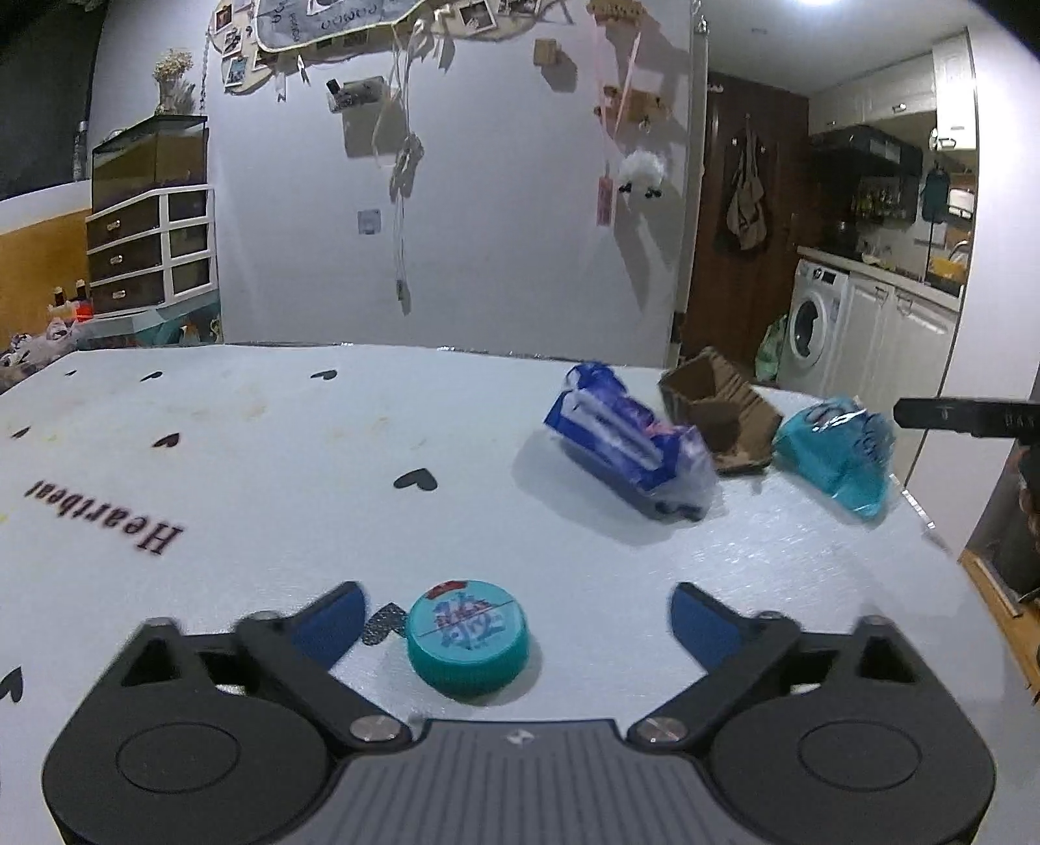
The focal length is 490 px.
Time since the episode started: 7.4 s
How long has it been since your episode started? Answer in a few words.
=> 7.4 seconds
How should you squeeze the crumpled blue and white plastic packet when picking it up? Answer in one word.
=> Gently
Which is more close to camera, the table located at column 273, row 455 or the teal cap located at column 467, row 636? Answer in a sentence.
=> The teal cap is closest.
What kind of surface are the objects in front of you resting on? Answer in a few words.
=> A white tabletop with dark hearts
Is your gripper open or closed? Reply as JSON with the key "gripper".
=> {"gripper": "open"}
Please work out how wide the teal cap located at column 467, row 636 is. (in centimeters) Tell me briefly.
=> 4.7 centimeters wide.
